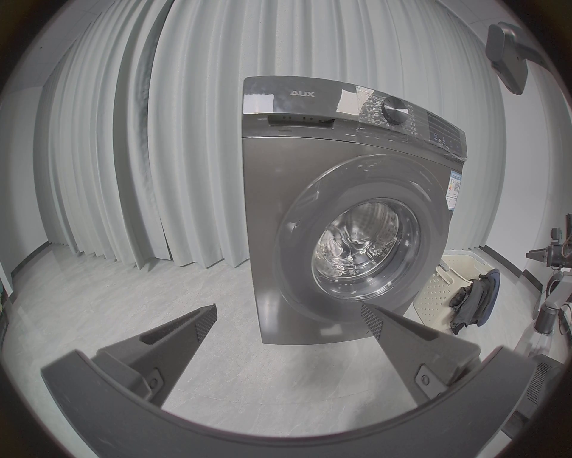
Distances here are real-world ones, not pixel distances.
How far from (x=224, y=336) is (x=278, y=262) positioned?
1.704 ft

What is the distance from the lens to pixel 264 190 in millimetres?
297

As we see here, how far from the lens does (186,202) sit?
0.80 meters

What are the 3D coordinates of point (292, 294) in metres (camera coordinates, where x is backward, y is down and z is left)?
(-0.374, 0.165, -0.018)

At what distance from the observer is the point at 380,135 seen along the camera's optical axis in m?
0.24

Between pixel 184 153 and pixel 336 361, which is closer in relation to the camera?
pixel 336 361

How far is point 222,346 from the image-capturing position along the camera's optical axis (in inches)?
20.45

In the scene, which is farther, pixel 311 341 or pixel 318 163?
pixel 311 341

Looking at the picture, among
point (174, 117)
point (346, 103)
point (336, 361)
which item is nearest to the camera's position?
point (346, 103)

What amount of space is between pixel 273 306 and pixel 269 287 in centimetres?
8.3

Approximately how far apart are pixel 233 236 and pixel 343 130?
828 millimetres

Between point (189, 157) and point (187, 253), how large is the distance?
63.3 cm

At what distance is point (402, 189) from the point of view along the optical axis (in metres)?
0.27

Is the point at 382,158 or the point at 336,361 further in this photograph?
the point at 336,361

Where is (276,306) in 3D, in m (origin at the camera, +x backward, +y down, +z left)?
(-0.429, 0.228, 0.028)

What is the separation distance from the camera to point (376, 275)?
0.44 meters

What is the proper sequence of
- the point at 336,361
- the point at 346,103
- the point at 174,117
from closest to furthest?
the point at 346,103 < the point at 336,361 < the point at 174,117

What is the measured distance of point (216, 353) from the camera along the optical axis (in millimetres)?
488

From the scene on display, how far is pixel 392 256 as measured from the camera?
43.1 cm

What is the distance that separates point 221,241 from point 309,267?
2.524 ft

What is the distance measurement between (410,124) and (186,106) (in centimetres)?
94.7

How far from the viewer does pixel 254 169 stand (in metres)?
0.28

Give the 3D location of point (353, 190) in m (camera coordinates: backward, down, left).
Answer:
(-0.279, -0.073, -0.131)
